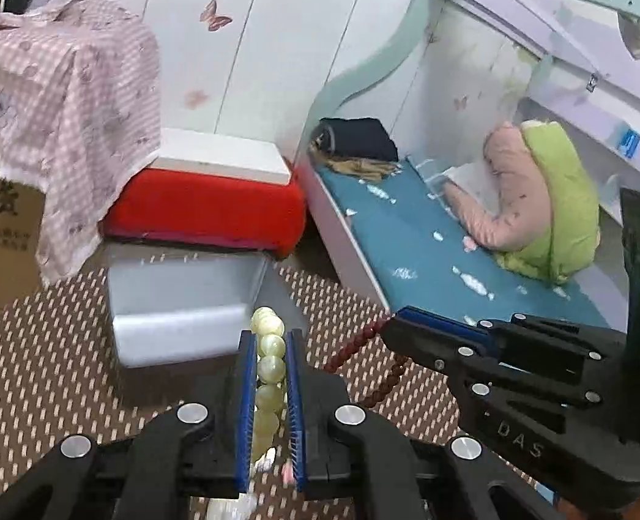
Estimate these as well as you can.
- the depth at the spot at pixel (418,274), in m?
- Roughly 1.10 m
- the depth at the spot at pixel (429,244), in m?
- Roughly 1.27 m
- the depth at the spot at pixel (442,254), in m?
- Roughly 1.25 m
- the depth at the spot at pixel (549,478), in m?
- Roughly 0.09 m
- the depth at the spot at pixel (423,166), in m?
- Roughly 1.78 m
